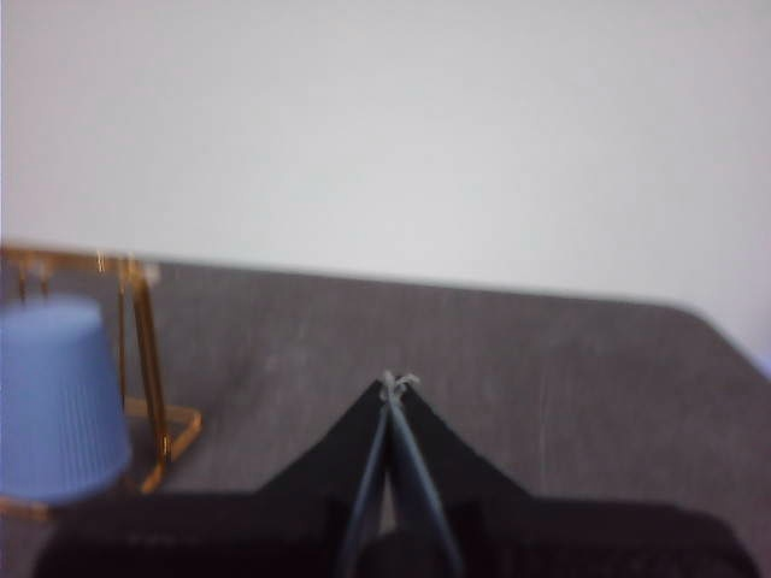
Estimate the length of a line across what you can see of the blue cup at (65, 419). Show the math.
Real span: about 12.6 cm
Edges: (65, 296), (65, 502)
Span in pixels = 502 - 296 = 206 px
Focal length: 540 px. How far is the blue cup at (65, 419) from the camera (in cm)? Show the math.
Depth = focal length * real span / span in pixels = 540 * 12.6 / 206 = 33.0 cm
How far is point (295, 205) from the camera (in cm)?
78.1
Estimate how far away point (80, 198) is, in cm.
78.4
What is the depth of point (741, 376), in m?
0.62
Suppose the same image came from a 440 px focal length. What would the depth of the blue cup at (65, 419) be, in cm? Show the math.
Depth = focal length * real span / span in pixels = 440 * 12.6 / 206 = 26.9 cm
